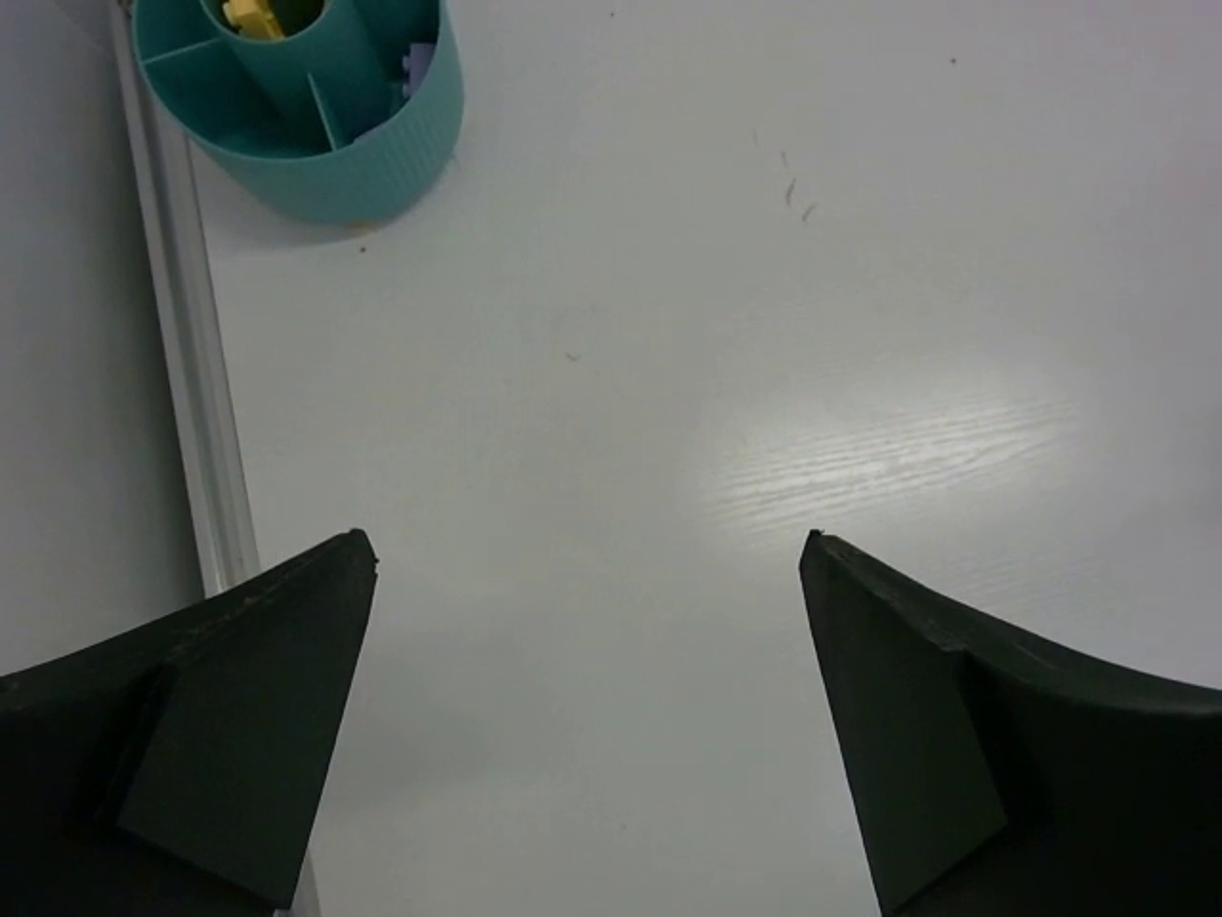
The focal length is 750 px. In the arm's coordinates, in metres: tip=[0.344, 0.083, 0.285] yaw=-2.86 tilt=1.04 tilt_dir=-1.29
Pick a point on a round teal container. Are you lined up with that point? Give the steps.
Round teal container: pixel (302, 115)
Going straight down, the gripper lands at: (610, 573)
Error right in the image ~ -0.157 m
Error up in the image ~ 0.237 m
Image right, in the arm's axes = (cos(yaw), sin(yaw)) = (cos(-2.86), sin(-2.86)) = (-0.961, -0.278)
Image up, in the arm's axes = (-sin(yaw), cos(yaw)) = (0.278, -0.961)
Move = error right * image right + error up * image up = -0.157 * (-0.961, -0.278) + 0.237 * (0.278, -0.961) = (0.217, -0.184) m
Goal = tip + move = (0.344, 0.083) + (0.217, -0.184) = (0.561, -0.101) m
Distance to move = sqrt(0.217**2 + (-0.184)**2) = 0.285 m
Lined up (within 0.02 m)? 0.285 >= 0.02, so no
